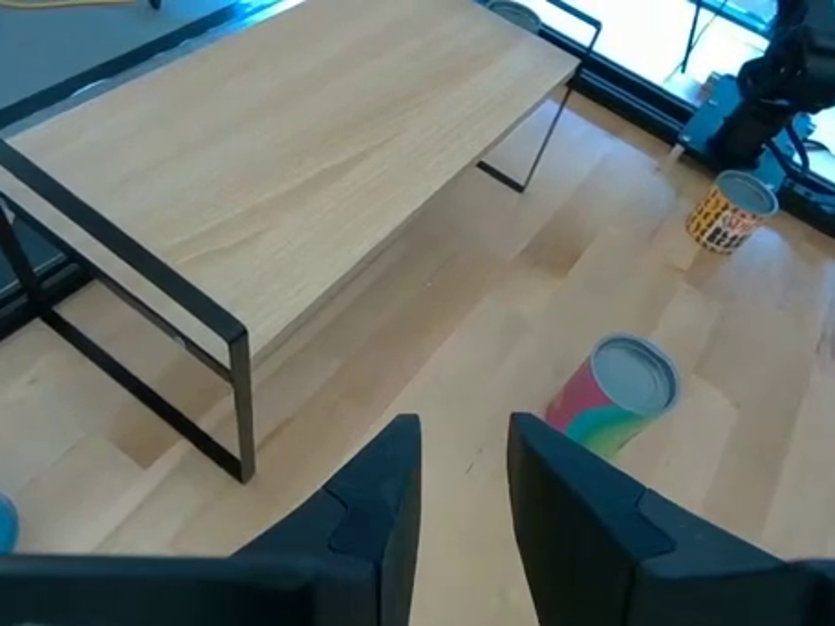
The can at (x=621, y=392) sits 31.6 centimetres from the gripper's fingertips.
